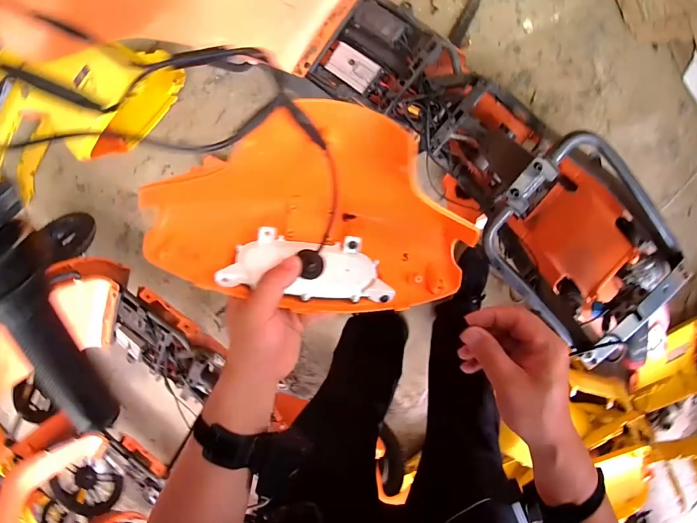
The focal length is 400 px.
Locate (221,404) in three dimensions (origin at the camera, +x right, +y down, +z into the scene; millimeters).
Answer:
(-105, 122, 312)

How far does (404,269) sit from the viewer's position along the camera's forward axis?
39.5 centimetres

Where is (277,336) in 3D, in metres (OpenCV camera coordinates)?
(-0.059, 0.063, 0.327)

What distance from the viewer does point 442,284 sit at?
15.26 inches

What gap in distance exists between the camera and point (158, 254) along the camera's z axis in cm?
33.8

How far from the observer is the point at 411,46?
70.4 cm

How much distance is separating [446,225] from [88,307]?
932 mm

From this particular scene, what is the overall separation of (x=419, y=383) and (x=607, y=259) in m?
0.767

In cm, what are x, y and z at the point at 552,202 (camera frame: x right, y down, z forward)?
(41.4, -11.8, 72.3)

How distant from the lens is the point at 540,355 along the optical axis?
285 millimetres

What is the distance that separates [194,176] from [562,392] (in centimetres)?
37.2

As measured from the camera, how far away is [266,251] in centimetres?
35.6

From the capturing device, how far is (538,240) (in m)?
0.745

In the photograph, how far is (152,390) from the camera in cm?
130.4

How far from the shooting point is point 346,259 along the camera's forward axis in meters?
0.371
